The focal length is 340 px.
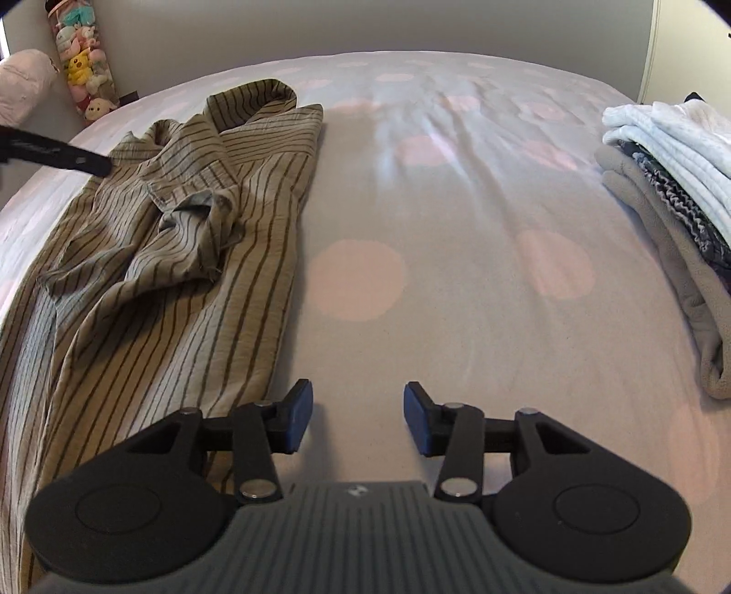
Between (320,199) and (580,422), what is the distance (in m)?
0.25

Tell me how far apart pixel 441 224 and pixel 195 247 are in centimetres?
17.8

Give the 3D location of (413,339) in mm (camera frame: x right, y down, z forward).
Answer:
(30, 12, 185)

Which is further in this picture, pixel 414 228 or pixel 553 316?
pixel 414 228

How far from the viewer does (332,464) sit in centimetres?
14.7

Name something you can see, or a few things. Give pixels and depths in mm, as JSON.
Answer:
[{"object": "pale pink-dotted bedsheet", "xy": [457, 255], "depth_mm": 228}]

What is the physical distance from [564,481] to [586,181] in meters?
0.36

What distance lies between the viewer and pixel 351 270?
0.736 feet

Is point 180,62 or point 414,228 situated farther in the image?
point 180,62

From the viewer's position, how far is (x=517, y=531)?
0.05 metres

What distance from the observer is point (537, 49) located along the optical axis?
1.08 meters

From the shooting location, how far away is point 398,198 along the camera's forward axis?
10.88 inches

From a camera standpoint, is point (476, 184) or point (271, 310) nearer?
point (271, 310)

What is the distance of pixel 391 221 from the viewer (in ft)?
0.84

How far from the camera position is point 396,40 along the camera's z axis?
116.6cm

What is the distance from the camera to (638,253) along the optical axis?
8.66 inches

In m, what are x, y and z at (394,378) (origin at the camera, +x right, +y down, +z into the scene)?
(0.018, 0.030, 0.172)

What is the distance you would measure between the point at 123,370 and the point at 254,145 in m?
0.27
